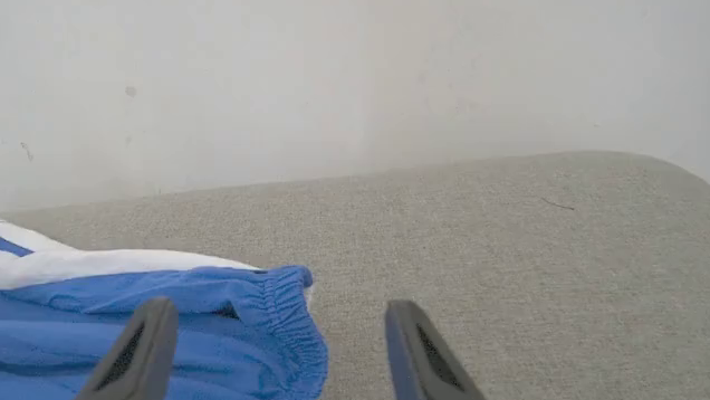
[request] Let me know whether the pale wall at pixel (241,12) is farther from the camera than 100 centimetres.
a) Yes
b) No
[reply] b
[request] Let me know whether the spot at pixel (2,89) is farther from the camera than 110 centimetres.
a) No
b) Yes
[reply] a
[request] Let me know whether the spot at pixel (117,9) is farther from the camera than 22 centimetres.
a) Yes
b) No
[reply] a
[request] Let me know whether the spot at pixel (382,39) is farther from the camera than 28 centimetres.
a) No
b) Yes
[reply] b
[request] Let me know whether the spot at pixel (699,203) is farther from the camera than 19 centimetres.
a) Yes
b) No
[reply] a
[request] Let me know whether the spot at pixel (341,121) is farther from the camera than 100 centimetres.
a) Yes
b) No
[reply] b
